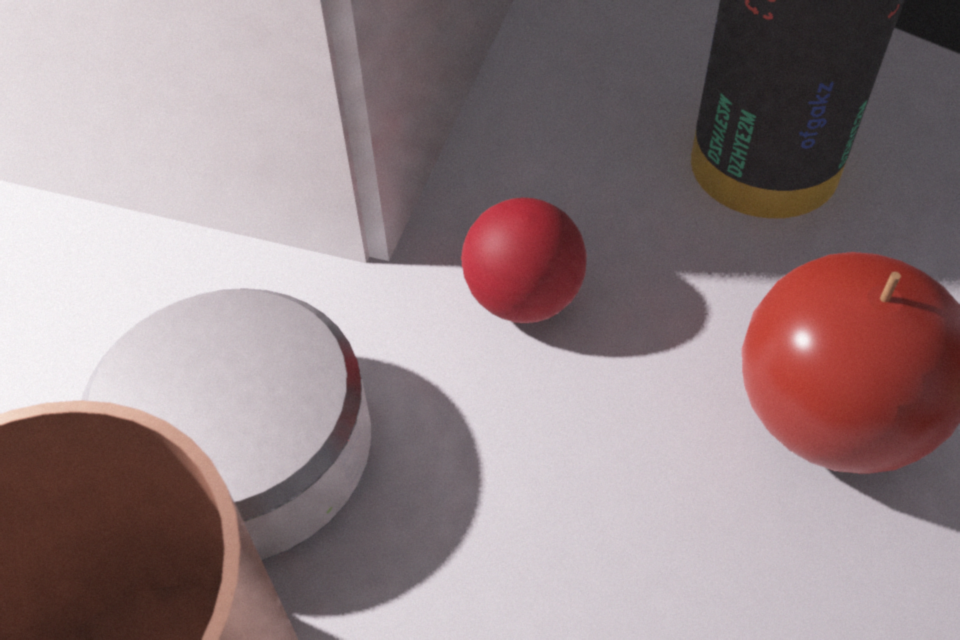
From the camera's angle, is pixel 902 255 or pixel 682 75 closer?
pixel 902 255

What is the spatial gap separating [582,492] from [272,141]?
0.154 meters

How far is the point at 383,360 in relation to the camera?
0.353 m

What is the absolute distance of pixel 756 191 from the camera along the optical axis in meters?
0.380

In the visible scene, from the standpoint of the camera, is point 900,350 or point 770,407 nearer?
point 900,350

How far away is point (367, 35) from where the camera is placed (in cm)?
30.9

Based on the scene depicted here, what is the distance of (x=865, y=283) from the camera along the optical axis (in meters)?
0.290

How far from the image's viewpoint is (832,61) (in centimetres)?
33.0

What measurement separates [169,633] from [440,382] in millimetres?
116

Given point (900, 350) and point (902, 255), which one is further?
point (902, 255)

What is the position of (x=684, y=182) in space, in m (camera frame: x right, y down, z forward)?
(0.080, -0.054, 0.402)

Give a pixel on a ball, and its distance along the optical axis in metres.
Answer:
[524,260], 0.330 metres

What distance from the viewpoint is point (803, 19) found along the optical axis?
31.9 cm

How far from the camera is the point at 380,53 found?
0.323 meters

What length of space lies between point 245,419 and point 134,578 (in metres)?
0.054

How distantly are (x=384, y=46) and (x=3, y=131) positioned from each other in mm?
161

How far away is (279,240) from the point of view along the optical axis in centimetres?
38.6

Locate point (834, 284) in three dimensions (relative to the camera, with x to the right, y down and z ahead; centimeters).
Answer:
(10.1, -1.0, 29.2)
